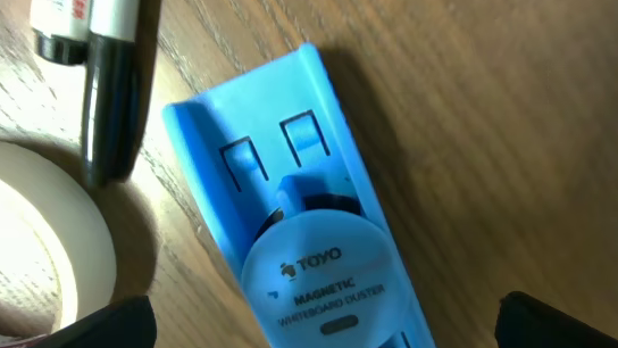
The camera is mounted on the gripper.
Measured against the blue plastic block @ (x=276, y=176), does the tape roll sit left or right in the frame?
A. right
B. left
B.

Versus the round label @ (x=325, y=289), is the tape roll further right or further left in the image?
A. left
B. right
A.

Does the gripper overshoot the blue plastic block @ (x=276, y=176) with its fingertips when it advances 60 millimetres in its pointing direction?
A. Yes
B. No
A.

